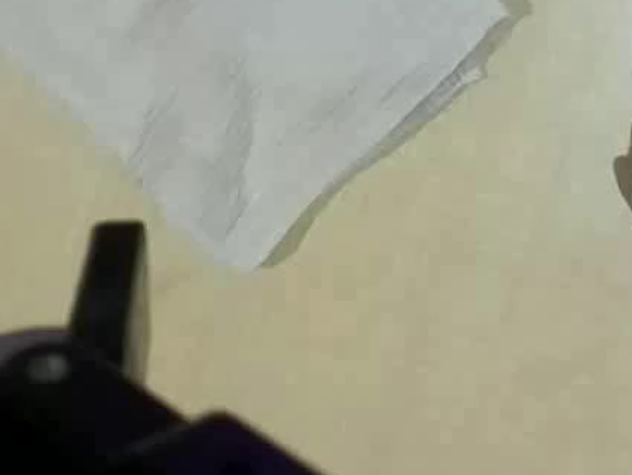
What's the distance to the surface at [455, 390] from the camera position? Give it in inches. Maybe 22.4 inches.
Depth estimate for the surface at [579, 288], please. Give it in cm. I'd say 54.1 centimetres.
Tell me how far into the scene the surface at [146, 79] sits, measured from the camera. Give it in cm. It's about 51.7 centimetres away.
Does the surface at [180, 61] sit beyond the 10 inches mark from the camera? Yes
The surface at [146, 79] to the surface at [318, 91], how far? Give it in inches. The distance is about 3.3 inches.
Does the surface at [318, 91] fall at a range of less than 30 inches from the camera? Yes
